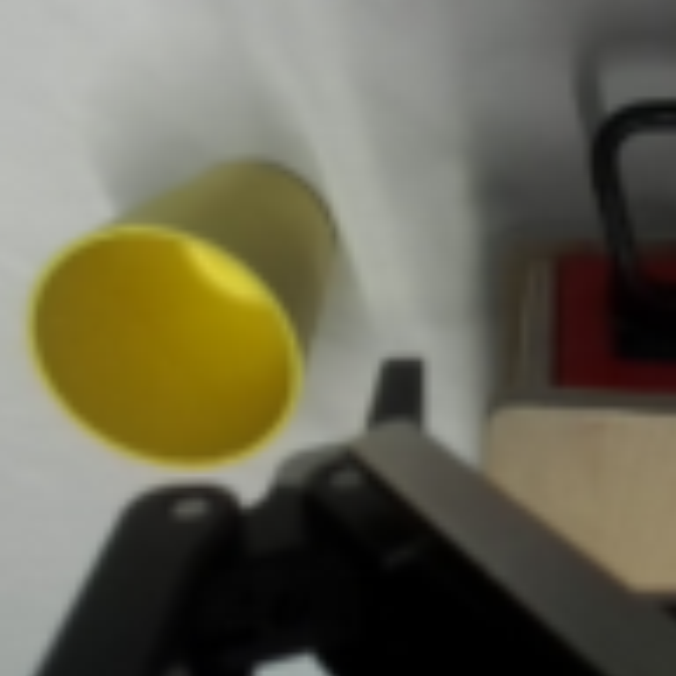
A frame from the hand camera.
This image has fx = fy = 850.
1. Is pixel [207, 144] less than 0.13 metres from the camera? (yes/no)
no
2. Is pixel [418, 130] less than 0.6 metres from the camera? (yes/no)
yes
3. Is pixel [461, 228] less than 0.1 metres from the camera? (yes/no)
no
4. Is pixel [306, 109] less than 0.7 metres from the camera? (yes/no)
yes
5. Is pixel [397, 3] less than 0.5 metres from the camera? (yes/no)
yes
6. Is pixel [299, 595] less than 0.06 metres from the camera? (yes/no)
no
